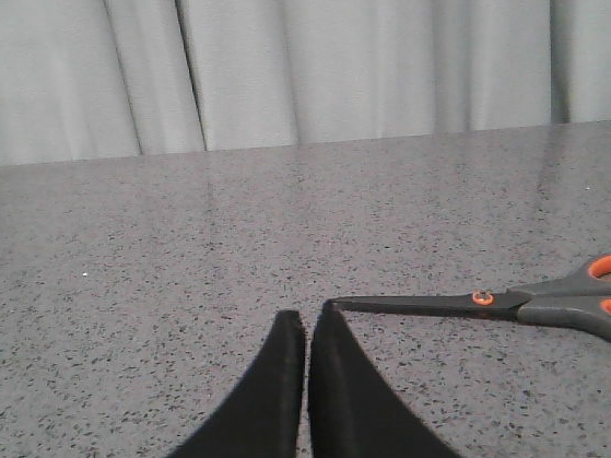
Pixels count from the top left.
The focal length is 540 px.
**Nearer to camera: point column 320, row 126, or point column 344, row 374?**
point column 344, row 374

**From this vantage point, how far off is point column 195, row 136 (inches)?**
22.9 inches

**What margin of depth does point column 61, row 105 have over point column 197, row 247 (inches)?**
7.0 inches

